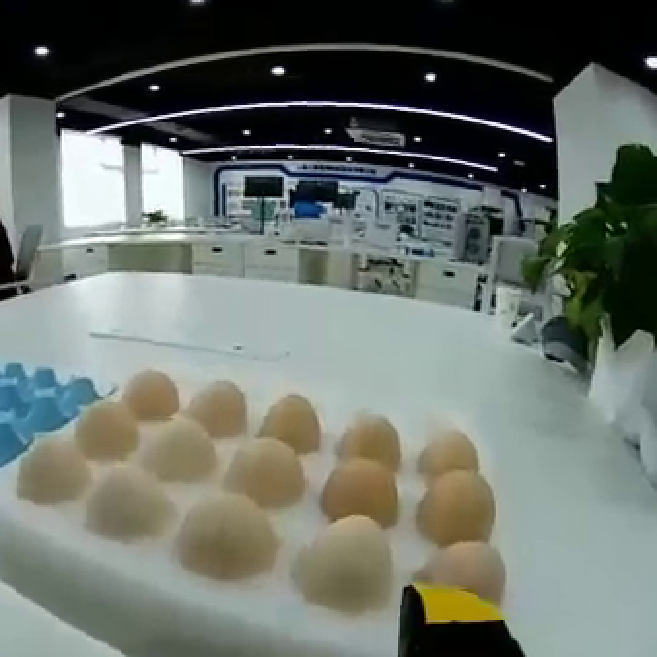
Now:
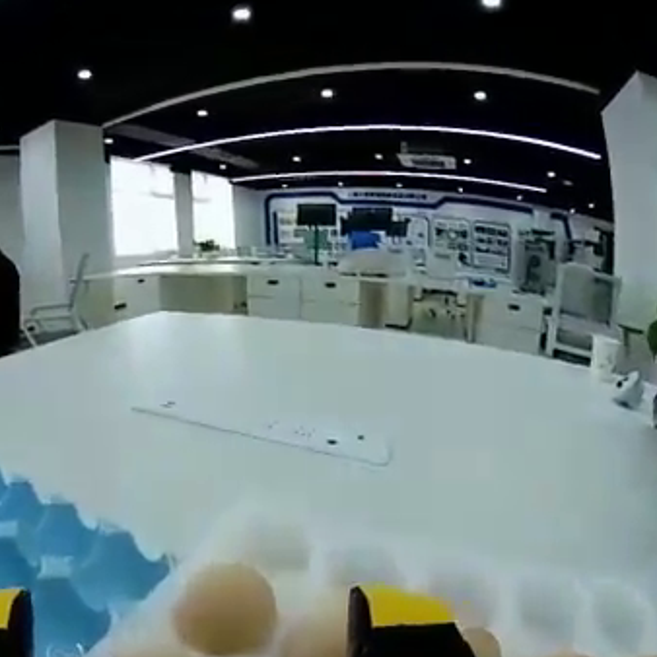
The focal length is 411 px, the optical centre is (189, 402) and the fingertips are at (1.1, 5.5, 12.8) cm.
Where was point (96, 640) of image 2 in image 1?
[70, 424]
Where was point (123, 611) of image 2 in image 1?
[88, 406]
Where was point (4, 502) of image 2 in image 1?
[5, 372]
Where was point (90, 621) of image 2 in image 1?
[67, 417]
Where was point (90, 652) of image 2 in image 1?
[68, 422]
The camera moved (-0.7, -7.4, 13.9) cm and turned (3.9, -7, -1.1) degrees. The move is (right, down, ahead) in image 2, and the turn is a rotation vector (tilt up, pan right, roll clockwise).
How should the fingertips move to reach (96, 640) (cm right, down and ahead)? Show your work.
Same point in image 1: (70, 424)
Lens distortion: too large to triangulate
Depth by eye ≈ 16.4 cm
Right of the camera ≈ -4.3 cm
Down from the camera ≈ 11.0 cm
Offset = (right, down, depth) − fingertips = (-4.3, 11.0, 16.4) − (1.1, 5.5, 12.8) = (-5.4, 5.5, 3.6) cm
Is that point where the fingertips would close? no
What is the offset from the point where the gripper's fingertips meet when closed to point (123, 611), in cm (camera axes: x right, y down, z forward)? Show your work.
Same point in image 1: (88, 406)
Lens distortion: too large to triangulate
Depth by eye ≈ 17.2 cm
Right of the camera ≈ -3.1 cm
Down from the camera ≈ 9.7 cm
Offset = (right, down, depth) − fingertips = (-3.1, 9.7, 17.2) − (1.1, 5.5, 12.8) = (-4.2, 4.2, 4.4) cm
Is that point where the fingertips would close? no
